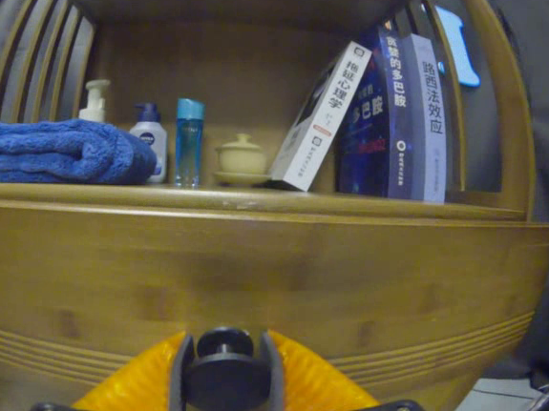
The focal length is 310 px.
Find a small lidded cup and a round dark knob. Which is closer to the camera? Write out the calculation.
Small lidded cup: at (242, 156), depth ≈ 42.2 cm
Round dark knob: at (226, 374), depth ≈ 11.1 cm
Comparison: 11.1 < 42.2
Closer: round dark knob
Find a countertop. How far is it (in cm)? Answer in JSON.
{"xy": [221, 199], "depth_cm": 16.7}
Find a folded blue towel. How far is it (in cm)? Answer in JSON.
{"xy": [54, 153], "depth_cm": 22.6}
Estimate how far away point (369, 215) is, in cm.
17.3
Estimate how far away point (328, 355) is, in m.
0.176
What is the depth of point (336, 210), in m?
0.171
